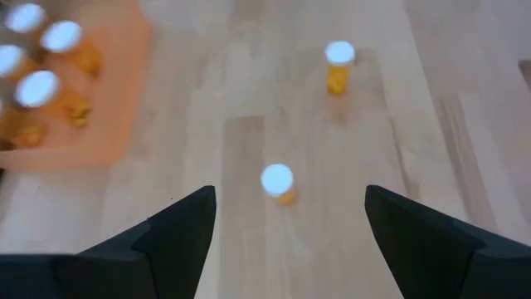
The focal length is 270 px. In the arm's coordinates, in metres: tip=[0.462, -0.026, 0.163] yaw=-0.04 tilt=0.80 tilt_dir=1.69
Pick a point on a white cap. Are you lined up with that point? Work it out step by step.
White cap: at (277, 174)
Going straight down, the gripper lands at: (305, 244)
Error right in the picture ≈ -0.018 m
Error up in the picture ≈ 0.048 m
Picture right, in the arm's axes = (cos(yaw), sin(yaw)) = (cos(-0.04), sin(-0.04)) = (0.999, -0.040)
Picture up, in the arm's axes = (-sin(yaw), cos(yaw)) = (0.040, 0.999)
Move = error right × picture right + error up × picture up = -0.018 × (0.999, -0.040) + 0.048 × (0.040, 0.999) = (-0.016, 0.049) m
Target = tip + move = (0.462, -0.026) + (-0.016, 0.049) = (0.446, 0.023) m
Distance to move = √((-0.016)² + 0.049²) = 0.052 m
Lined up (within 0.02 m)? 0.052 ≥ 0.02, so no
